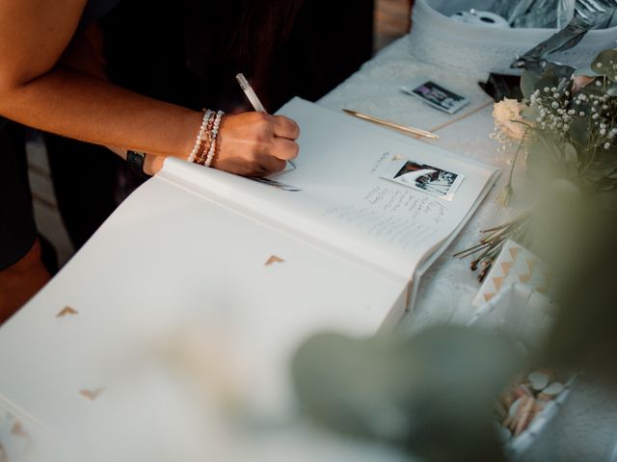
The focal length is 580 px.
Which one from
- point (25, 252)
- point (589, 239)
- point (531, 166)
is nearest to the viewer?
point (589, 239)

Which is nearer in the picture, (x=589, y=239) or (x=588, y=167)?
(x=589, y=239)

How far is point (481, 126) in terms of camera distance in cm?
105

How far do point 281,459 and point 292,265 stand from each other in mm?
318

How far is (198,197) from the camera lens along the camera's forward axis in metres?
0.77

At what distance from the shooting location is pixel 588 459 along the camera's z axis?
308mm

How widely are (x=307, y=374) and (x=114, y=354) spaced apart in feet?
1.36

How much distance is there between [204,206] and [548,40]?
0.68m

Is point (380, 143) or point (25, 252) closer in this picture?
point (380, 143)

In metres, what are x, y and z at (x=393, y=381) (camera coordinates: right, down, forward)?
(0.04, 0.07, 0.25)

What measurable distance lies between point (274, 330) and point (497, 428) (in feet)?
1.24

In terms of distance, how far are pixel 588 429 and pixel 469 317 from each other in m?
0.38

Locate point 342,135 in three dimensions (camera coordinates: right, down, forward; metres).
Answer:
(0.06, -0.16, 0.95)

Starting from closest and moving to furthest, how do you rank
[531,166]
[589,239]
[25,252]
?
1. [589,239]
2. [531,166]
3. [25,252]

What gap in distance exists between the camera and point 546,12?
116 cm

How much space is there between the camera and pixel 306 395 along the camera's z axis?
0.24 meters

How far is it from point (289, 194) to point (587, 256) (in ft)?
1.89

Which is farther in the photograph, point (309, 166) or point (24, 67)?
point (309, 166)

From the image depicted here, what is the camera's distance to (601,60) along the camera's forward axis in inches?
29.5

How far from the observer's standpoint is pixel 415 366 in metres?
0.24

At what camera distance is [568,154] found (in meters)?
0.71

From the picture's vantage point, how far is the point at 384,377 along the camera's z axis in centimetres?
25

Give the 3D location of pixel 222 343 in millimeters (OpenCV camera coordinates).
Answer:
(-80, 104, 531)
